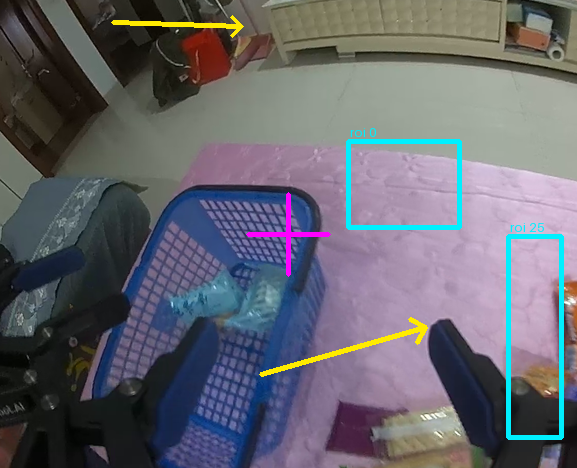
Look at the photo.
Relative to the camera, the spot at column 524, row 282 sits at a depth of 26.2 centimeters.
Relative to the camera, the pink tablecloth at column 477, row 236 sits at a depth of 30.8 centimeters.
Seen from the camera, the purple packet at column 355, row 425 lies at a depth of 25.0 centimeters.
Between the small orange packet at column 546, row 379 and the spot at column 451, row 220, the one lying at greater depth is the spot at column 451, row 220.
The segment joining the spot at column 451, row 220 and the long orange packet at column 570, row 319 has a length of 18.2 centimeters.
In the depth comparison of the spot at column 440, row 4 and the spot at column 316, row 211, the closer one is the spot at column 316, row 211.
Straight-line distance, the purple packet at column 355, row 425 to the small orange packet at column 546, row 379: 18.9 centimeters.
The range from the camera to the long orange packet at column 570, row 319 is 21.4 centimeters.
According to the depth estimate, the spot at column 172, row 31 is 144.3 centimeters from the camera.
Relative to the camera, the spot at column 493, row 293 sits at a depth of 27.1 centimeters.
